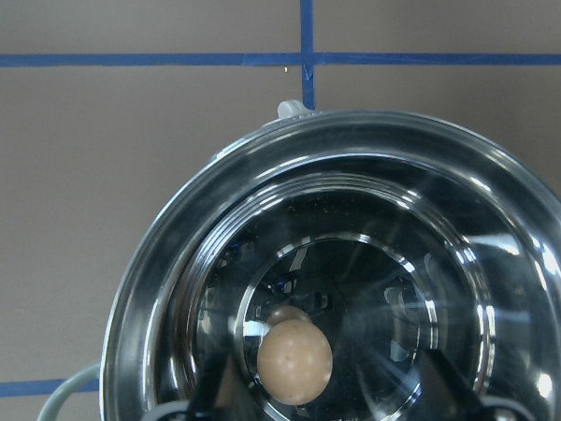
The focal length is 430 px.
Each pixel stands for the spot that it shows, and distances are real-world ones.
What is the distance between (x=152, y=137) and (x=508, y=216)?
0.811 ft

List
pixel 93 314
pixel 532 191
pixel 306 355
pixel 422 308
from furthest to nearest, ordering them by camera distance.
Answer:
1. pixel 93 314
2. pixel 422 308
3. pixel 306 355
4. pixel 532 191

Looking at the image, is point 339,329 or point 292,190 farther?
point 339,329

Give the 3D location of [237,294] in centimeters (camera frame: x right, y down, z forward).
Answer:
(-2.7, 5.3, 27.3)

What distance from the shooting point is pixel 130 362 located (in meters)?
0.19

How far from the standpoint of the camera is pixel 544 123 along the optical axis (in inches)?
13.86

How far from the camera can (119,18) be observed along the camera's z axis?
33.6cm

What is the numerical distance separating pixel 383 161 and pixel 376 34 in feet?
0.56

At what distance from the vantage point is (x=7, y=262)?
314 millimetres

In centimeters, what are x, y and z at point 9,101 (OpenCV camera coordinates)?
(-20.0, -8.1, 32.5)

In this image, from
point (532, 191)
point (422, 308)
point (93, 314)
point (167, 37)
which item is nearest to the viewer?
point (532, 191)

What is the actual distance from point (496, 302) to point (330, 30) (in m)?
0.24

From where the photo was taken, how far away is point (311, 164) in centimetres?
22.3

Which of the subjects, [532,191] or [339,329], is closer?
[532,191]

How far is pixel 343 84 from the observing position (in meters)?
0.34

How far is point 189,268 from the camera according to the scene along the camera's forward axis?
0.21 metres

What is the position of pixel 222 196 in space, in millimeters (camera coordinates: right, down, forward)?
(-27, -6, 207)

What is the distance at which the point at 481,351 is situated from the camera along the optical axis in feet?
0.85

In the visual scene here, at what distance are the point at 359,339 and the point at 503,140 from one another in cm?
20.2

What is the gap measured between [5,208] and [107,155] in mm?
81

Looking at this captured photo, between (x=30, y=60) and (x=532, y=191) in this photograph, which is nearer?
(x=532, y=191)

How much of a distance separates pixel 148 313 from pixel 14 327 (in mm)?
179

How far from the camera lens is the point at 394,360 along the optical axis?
28.5 centimetres
